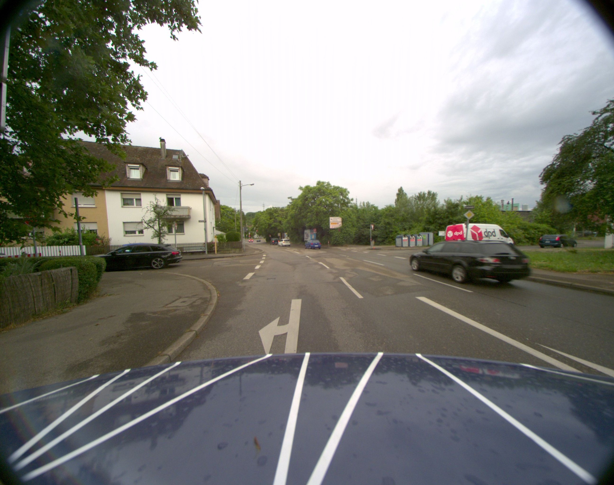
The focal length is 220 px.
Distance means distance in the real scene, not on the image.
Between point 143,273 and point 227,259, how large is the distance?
6.60m

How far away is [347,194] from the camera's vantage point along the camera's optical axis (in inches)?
1396

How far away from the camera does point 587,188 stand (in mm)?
10276

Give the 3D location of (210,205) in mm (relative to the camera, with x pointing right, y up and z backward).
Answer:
(-11881, 4797, -26214)

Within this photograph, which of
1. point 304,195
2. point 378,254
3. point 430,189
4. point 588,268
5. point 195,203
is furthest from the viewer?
point 430,189

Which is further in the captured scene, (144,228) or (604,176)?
(144,228)

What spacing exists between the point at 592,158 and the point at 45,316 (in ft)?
69.2

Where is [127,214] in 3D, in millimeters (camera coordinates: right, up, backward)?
(-17943, 2977, -21367)

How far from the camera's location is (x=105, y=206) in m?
20.8

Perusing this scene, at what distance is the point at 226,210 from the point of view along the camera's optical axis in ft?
243

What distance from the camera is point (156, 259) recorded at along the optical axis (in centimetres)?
1227

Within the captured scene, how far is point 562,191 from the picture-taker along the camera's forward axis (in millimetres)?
11058

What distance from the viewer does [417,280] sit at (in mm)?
8313

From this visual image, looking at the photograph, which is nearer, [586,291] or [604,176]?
[586,291]

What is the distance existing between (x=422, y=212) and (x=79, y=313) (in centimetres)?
4472

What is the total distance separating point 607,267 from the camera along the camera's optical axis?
7.84 metres

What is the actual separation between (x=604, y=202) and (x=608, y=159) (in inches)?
70.0

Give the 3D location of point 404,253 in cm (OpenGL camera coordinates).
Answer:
(974, -83, -2169)

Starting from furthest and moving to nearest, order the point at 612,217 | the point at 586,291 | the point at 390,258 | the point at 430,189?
1. the point at 430,189
2. the point at 390,258
3. the point at 612,217
4. the point at 586,291

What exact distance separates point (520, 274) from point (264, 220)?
70.7m

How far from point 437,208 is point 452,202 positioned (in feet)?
6.69

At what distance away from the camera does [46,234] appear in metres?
5.63
